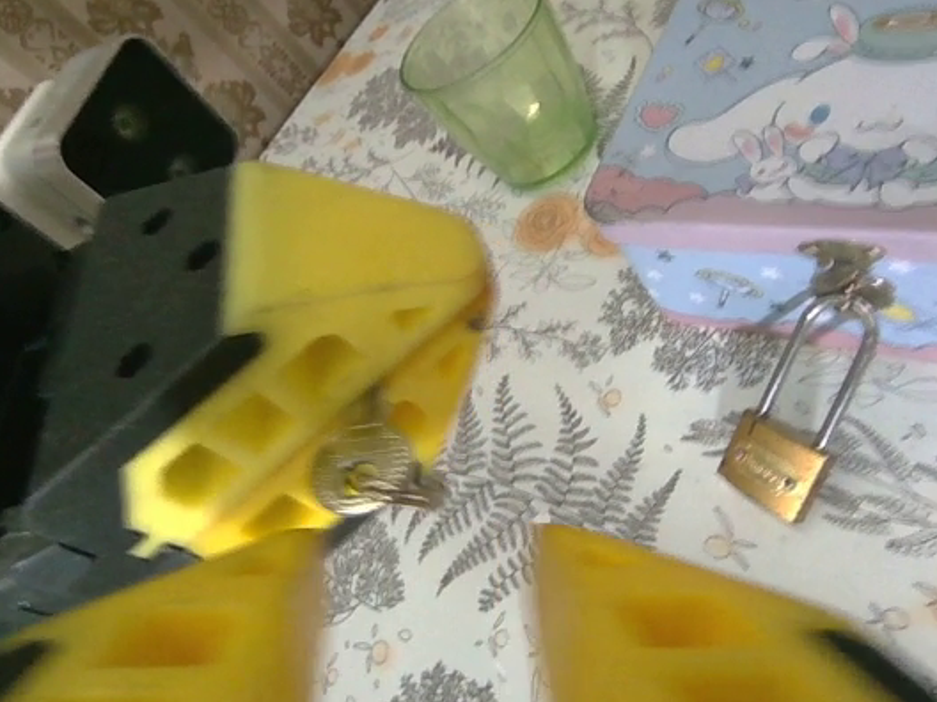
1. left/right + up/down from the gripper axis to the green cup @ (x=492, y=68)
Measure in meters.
Right 0.034 m; up 0.033 m
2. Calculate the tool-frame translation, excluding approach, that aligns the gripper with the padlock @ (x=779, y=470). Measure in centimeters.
Right 11.5 cm; down 7.3 cm
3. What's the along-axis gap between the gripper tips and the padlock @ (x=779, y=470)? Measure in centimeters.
10.7 cm
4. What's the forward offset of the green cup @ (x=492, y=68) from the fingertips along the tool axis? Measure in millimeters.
262 mm
